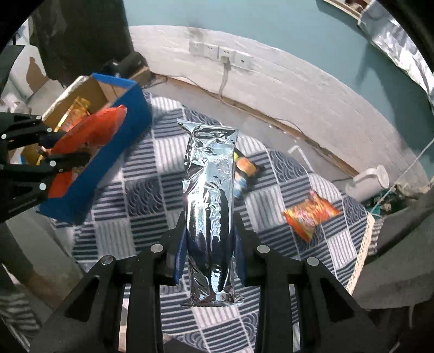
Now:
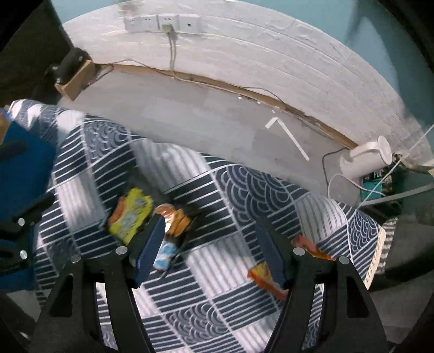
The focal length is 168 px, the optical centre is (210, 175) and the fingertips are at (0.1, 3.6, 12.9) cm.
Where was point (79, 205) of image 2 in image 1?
[172, 156]
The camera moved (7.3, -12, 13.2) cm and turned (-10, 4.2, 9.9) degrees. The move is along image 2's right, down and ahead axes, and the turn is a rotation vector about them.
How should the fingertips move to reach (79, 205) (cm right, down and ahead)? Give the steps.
Same point in image 1: (172, 156)
Lens distortion: too large to triangulate
Depth by eye ≈ 17.6 cm
Right of the camera ≈ -18.0 cm
Down from the camera ≈ 4.1 cm
Offset = (right, down, depth) - fingertips = (-18.0, 4.1, 17.6) - (0.1, 3.6, 12.9) = (-18.1, 0.5, 4.7) cm
Between the fingers? no
